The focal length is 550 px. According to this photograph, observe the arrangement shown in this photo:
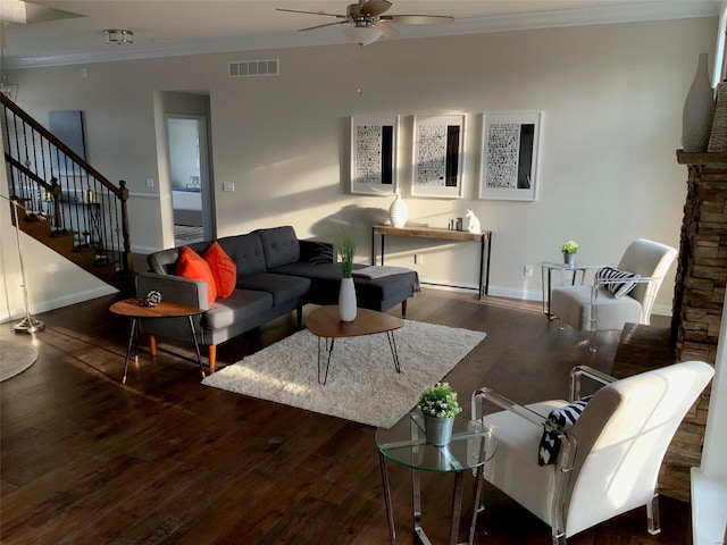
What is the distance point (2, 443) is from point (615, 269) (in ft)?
15.3

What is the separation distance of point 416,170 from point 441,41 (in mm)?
1451

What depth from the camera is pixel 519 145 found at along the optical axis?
6027 millimetres

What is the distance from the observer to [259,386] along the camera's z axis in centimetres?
391

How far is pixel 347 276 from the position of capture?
163 inches

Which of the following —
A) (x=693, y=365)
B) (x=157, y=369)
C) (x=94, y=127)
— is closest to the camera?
(x=693, y=365)

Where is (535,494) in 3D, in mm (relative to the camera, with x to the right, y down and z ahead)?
(705, 909, 2270)

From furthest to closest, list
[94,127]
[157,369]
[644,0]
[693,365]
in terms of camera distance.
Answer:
[94,127], [644,0], [157,369], [693,365]

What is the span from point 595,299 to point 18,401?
4357 mm

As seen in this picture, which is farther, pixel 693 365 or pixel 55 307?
pixel 55 307

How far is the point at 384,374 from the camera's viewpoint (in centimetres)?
412

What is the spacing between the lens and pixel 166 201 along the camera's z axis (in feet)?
27.9

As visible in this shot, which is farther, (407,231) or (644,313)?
(407,231)

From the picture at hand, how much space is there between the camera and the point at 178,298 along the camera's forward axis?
419 cm

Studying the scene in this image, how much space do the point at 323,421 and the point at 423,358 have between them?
1.26 metres

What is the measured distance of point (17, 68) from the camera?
30.0ft

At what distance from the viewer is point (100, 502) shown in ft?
8.71

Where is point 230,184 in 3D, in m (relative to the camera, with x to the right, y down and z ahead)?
(-1.90, -1.25, 7.88)

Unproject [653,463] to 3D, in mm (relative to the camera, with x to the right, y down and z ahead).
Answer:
(1201, 792, 2293)

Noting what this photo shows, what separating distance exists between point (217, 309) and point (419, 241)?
10.5 ft

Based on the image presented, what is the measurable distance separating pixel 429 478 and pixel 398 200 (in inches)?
165

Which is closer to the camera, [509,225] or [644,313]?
[644,313]

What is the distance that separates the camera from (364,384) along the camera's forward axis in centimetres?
395
